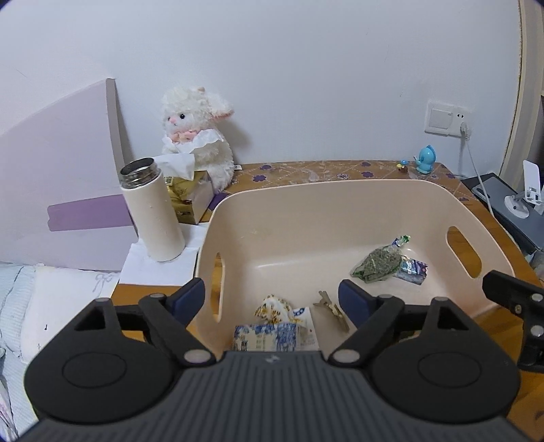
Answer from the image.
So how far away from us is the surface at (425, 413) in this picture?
Close to 3.4 cm.
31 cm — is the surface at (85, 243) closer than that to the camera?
nope
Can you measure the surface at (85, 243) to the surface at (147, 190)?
They're about 54.8 cm apart.
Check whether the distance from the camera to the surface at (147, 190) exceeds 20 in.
nope
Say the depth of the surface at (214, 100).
Depth: 46.4 cm.
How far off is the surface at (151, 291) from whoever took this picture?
Depth: 33.2 cm.
